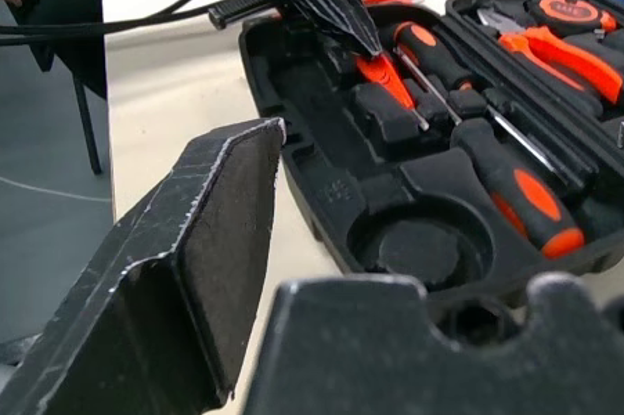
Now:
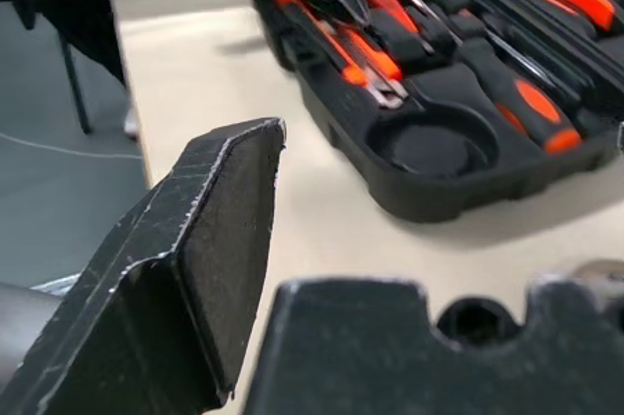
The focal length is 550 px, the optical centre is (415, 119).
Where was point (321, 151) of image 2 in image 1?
[302, 242]
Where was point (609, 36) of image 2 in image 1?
[617, 114]
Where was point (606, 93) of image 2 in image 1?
[612, 182]
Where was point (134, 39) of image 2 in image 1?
[121, 112]
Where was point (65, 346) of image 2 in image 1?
on the gripper
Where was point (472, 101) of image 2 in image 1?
[467, 193]
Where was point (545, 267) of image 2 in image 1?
hidden
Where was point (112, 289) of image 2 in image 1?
on the gripper
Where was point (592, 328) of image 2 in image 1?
on the gripper
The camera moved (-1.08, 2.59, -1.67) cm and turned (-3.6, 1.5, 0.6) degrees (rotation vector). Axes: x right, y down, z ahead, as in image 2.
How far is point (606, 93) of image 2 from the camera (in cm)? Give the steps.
In image 1: (612, 182)
Lens distortion: small
Corrected for the turn = (612, 182) rotated by (3.6, -1.5, -0.6) degrees = (595, 145)
Parallax in y = 145 - 93 = 52 px
Pixels from centre = 145 - 119 = 26 px
Depth = (focal length * move down - pixels from centre * move ahead) / parallax = (550 * 2.59 - 26 * (-1.67)) / 52 = (1424.5 - (-43.42)) / 52 = 1467.92 / 52 = 28.2 cm
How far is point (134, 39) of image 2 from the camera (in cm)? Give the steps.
In image 1: (121, 112)
Lens distortion: small
Corrected for the turn = (121, 112) rotated by (3.6, -1.5, -0.6) degrees = (101, 80)
Parallax in y = 80 - 39 = 41 px
Pixels from centre = 80 - 119 = -39 px
Depth = (focal length * move down - pixels from centre * move ahead) / parallax = (550 * 2.59 - (-39) * (-1.67)) / 41 = (1424.5 - 65.13) / 41 = 1359.37 / 41 = 33.2 cm
